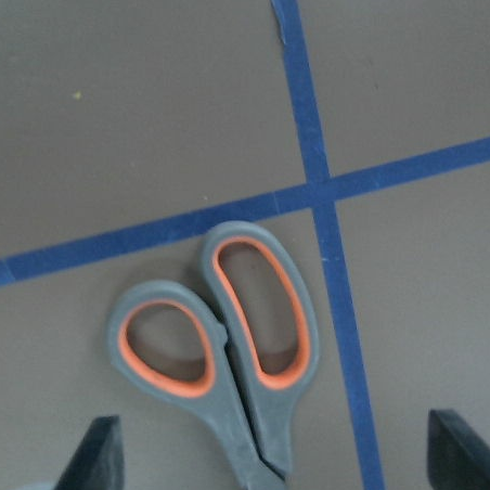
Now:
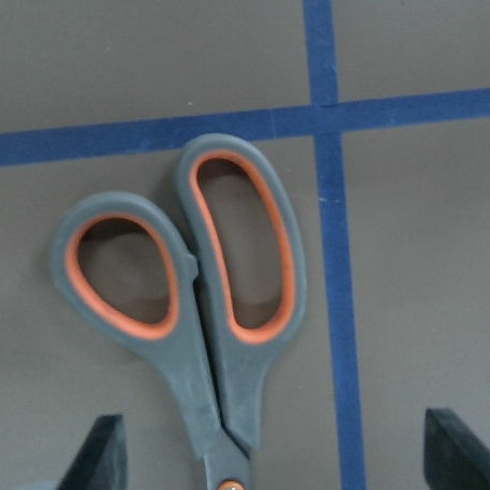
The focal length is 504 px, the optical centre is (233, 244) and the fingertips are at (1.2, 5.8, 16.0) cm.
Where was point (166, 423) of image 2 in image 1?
[213, 461]
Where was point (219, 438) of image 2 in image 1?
[258, 468]
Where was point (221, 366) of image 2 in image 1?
[254, 411]
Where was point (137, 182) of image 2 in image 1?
[168, 269]
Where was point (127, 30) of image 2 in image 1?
[146, 144]
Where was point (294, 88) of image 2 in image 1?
[291, 171]
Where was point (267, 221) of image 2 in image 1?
[280, 286]
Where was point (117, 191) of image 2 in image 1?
[153, 280]
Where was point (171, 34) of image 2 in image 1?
[184, 141]
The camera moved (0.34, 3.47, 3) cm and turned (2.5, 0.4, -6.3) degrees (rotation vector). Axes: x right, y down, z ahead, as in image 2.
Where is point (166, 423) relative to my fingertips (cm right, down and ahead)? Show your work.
In image 1: (213, 461)
Lens distortion: small
Corrected for the turn = (213, 461) rotated by (-2.5, -0.4, 6.3) degrees = (184, 484)
Parallax in y = 484 - 423 = 61 px
Pixels from centre = 484 - 244 = 240 px
Depth = (focal length · move down - pixels from centre · move ahead) / parallax = (504 · 3.47 - 240 · 3) / 61 = (1748.88 - 720) / 61 = 1028.88 / 61 = 16.9 cm
Right of the camera = (x - centre x) · depth / focal length = (166 - 233) · 16.9 / 504 = -2.2 cm
Down from the camera = (y - centre y) · depth / focal length = (423 - 244) · 16.9 / 504 = 6.0 cm
From the fingertips = (right, down, depth) - fingertips = (-2.2, 6.0, 16.9) - (1.2, 5.8, 16.0) = (-3.4, 0.2, 0.9) cm
Between the fingers? maybe
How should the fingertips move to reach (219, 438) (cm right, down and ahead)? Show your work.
In image 1: (258, 468)
Lens distortion: small
Corrected for the turn = (258, 468) rotated by (-2.5, -0.4, 6.3) degrees = (229, 496)
Parallax in y = 496 - 438 = 58 px
Pixels from centre = 496 - 244 = 252 px
Depth = (focal length · move down - pixels from centre · move ahead) / parallax = (504 · 3.47 - 252 · 3) / 58 = (1748.88 - 756) / 58 = 992.88 / 58 = 17.1 cm
Right of the camera = (x - centre x) · depth / focal length = (219 - 233) · 17.1 / 504 = -0.5 cm
Down from the camera = (y - centre y) · depth / focal length = (438 - 244) · 17.1 / 504 = 6.6 cm
From the fingertips = (right, down, depth) - fingertips = (-0.5, 6.6, 17.1) - (1.2, 5.8, 16.0) = (-1.7, 0.8, 1.1) cm
Between the fingers? maybe
